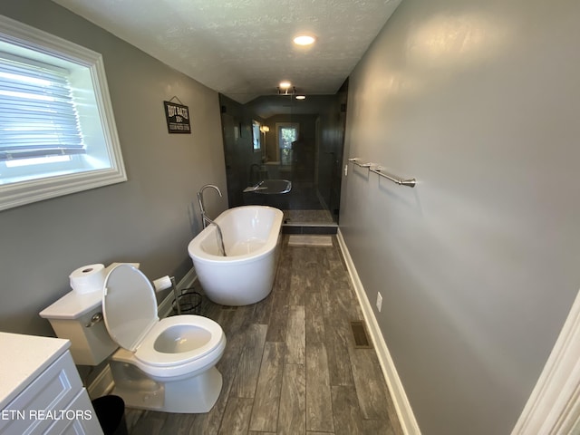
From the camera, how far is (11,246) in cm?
106

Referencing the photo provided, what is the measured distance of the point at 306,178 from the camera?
4711mm

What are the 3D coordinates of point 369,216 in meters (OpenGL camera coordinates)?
(0.69, 0.01, -2.06)

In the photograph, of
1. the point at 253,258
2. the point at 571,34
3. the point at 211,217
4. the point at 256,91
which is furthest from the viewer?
the point at 256,91

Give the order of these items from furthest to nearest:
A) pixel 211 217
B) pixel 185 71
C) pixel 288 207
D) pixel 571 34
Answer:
pixel 288 207
pixel 211 217
pixel 185 71
pixel 571 34

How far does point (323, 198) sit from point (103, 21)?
3814 millimetres

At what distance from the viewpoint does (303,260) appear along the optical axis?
3146 mm

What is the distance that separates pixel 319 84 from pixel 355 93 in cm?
103

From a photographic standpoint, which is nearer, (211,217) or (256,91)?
(211,217)

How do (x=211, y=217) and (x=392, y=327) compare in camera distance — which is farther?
(x=211, y=217)

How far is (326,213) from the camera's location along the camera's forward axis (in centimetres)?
455

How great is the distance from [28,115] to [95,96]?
377 mm

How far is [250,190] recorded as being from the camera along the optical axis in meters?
4.44

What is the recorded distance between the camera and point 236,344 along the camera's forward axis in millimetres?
1856

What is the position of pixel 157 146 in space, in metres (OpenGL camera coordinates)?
(-1.15, 0.61, -2.05)

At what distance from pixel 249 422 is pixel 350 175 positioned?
2.54 meters

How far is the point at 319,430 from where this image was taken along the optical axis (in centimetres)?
130

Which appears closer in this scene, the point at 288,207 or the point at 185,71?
the point at 185,71

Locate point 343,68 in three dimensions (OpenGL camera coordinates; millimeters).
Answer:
(605, 1674, -2672)

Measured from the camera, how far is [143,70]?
6.18ft

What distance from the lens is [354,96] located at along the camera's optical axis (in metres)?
2.72

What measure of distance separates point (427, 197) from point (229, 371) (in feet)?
5.44

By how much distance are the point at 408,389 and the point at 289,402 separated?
688mm
